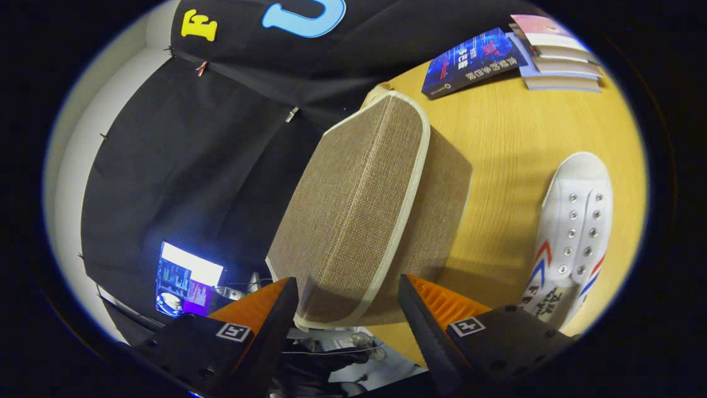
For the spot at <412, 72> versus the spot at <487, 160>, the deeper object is the spot at <412, 72>.
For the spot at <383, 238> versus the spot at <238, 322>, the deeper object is the spot at <383, 238>.
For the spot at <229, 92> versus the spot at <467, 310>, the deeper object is the spot at <229, 92>.
